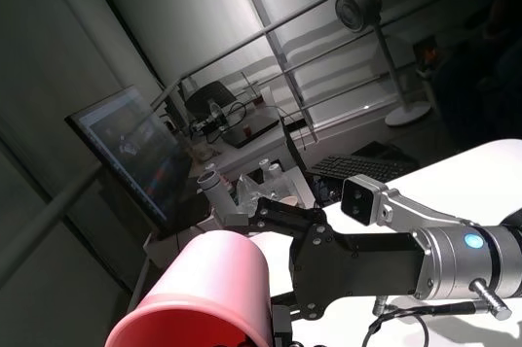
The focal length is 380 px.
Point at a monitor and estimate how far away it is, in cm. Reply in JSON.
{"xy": [129, 166], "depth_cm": 99.8}
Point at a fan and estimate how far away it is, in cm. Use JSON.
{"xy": [359, 6], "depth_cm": 224.1}
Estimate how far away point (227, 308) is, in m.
0.130
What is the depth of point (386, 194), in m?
0.369
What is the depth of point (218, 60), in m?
3.168
